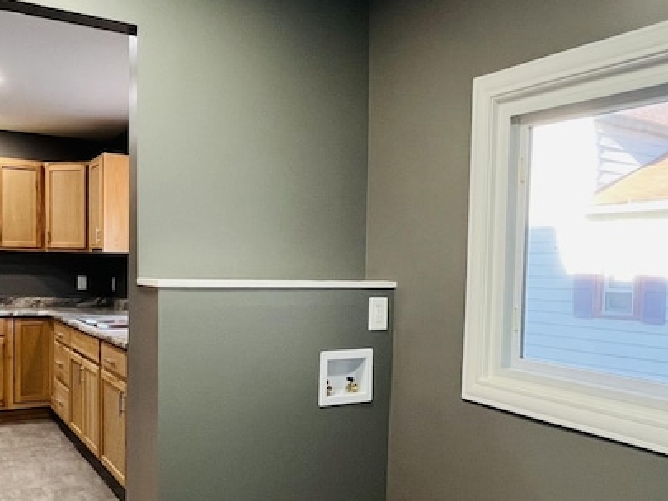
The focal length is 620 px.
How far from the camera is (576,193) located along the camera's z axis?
1961 millimetres

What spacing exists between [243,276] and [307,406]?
0.55 m

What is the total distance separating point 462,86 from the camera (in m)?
2.19

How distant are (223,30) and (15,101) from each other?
2935mm

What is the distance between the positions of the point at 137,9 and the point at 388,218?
117 centimetres

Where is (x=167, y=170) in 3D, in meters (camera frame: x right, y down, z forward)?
(-0.58, -0.28, 2.18)

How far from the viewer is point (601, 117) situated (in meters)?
1.90

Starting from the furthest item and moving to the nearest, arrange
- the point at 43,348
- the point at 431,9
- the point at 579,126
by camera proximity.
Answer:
1. the point at 43,348
2. the point at 431,9
3. the point at 579,126

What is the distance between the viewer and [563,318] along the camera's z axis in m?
1.97

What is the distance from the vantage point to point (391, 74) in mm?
2508

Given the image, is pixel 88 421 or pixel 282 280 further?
pixel 88 421

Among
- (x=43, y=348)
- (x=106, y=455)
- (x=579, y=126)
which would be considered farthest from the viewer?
(x=43, y=348)

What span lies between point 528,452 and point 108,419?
2.48m

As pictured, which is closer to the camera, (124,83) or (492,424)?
(492,424)

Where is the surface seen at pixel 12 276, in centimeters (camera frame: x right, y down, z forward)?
(-290, 24, 562)

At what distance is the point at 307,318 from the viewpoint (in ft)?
7.49

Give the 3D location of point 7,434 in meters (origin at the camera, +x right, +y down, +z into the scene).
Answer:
(-2.53, 1.43, 4.74)

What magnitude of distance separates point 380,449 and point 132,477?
3.13 feet

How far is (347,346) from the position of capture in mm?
2366

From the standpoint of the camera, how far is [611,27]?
5.69ft

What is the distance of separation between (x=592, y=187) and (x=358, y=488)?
4.69ft

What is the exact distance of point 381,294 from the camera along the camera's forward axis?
2.44 m
